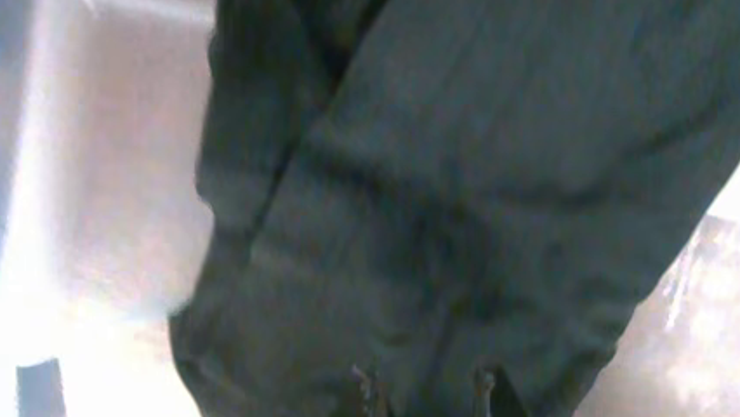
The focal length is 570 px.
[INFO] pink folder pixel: Not visible.
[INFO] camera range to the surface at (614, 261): 0.183 m.
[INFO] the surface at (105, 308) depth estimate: 0.248 m.
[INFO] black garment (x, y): (483, 158)
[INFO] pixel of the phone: Phone not found.
